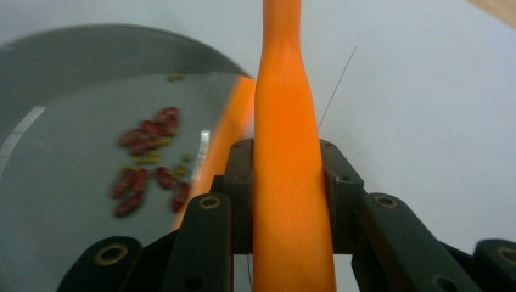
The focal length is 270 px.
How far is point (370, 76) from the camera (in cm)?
19.7
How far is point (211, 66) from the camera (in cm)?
19.3
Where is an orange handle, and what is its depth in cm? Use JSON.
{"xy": [292, 251], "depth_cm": 7.1}
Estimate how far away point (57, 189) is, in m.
0.147
